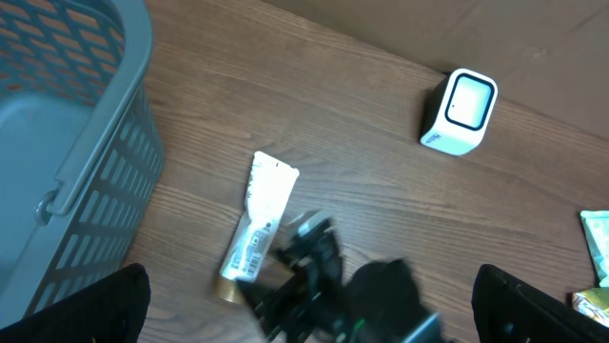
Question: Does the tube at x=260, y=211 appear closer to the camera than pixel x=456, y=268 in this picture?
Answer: Yep

